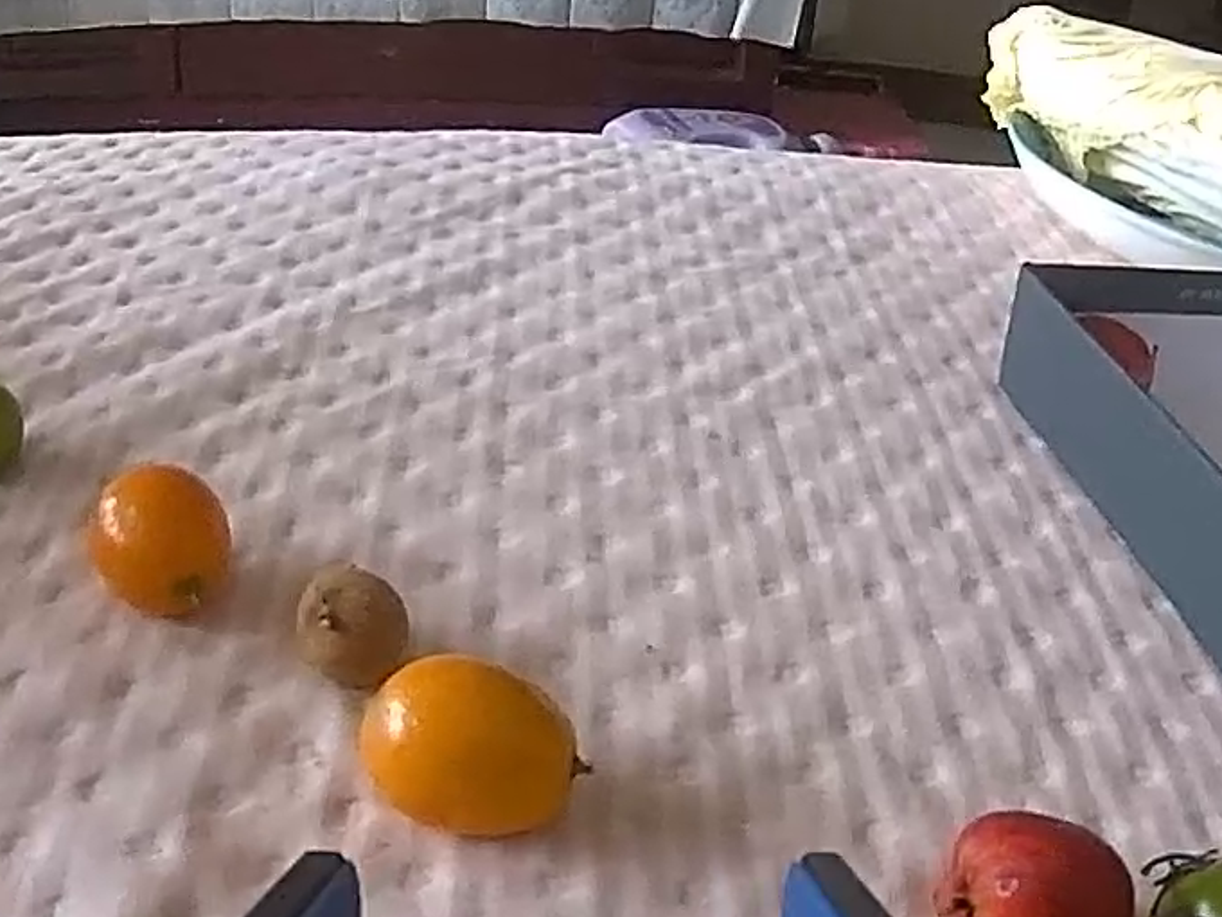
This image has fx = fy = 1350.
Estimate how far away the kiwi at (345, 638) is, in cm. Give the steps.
Actual size ~ 2.3 cm
Edges: (324, 675), (381, 579)
Size in the image = sqrt((381 - 324)**2 + (675 - 579)**2) = 112 px
Distance = focal length * actual size / size in the image = 1350 * 2.3 / 112 = 27.7 cm
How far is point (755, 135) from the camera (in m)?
1.722
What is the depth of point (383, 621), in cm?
27.2
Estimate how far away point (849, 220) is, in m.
0.503
